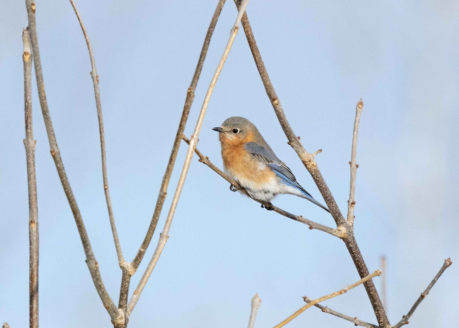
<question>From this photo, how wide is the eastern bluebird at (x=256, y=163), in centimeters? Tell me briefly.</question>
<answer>To grasp the eastern bluebird at (x=256, y=163), the gripper must open about 6.5 centimeters.</answer>
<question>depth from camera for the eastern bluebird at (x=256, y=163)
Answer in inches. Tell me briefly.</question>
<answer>In this image, the depth of the eastern bluebird at (x=256, y=163) is roughly 31.8 inches.</answer>
